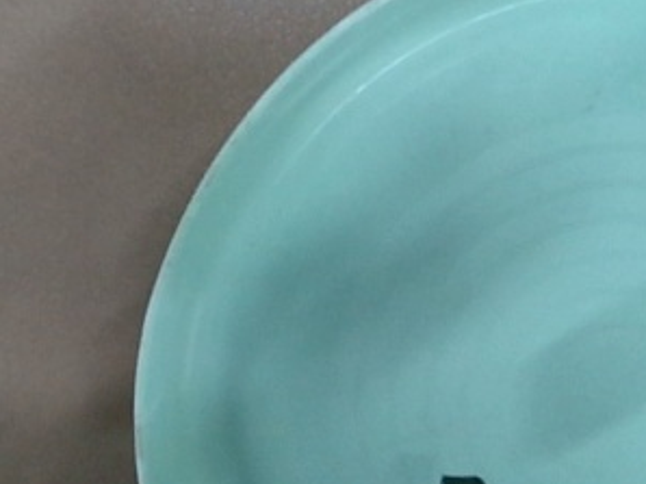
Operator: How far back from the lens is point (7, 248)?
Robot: 16.5 cm
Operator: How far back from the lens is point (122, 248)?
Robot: 16.7 cm
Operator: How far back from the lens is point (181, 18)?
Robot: 15.7 cm
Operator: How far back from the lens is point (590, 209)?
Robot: 16.7 cm
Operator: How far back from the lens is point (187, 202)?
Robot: 16.5 cm
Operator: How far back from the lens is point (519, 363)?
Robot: 17.3 cm
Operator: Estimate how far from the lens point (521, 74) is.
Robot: 16.1 cm
